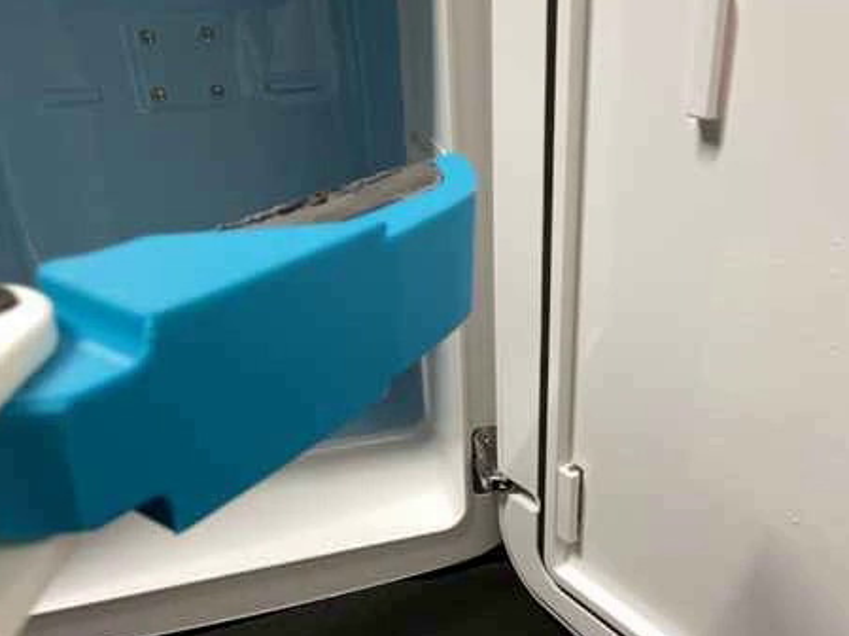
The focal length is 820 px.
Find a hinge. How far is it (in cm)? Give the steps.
Pixel: (486, 477)
Edge pixels: (487, 426), (494, 492)
Span in the image = √((494 − 487)² + (492 − 426)²) = 66 px
True span ≈ 3.0 cm
Distance = focal length × true span / span in the image = 820 × 3.0 / 66 = 37.3 cm
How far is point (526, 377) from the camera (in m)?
0.317
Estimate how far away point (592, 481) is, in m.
0.315
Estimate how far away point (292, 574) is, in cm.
36.3
